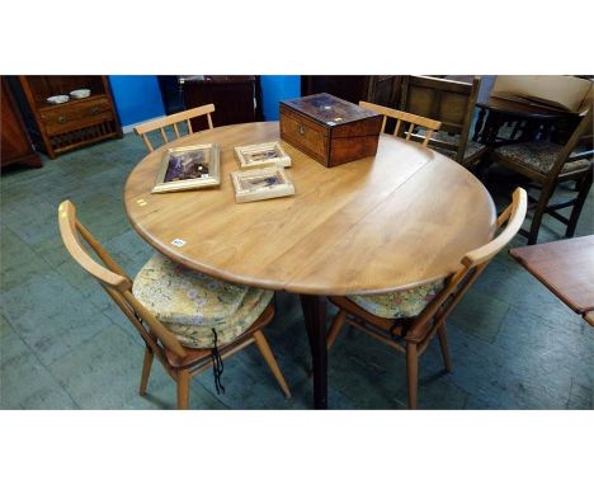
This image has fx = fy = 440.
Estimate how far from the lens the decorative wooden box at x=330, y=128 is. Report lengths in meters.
1.41
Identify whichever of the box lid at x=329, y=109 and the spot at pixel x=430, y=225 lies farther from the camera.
box lid at x=329, y=109
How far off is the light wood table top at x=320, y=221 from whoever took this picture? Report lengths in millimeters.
1222
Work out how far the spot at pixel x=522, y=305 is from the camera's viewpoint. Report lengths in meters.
1.88
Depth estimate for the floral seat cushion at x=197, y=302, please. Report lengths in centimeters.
123
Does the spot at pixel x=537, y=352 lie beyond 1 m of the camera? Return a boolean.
True
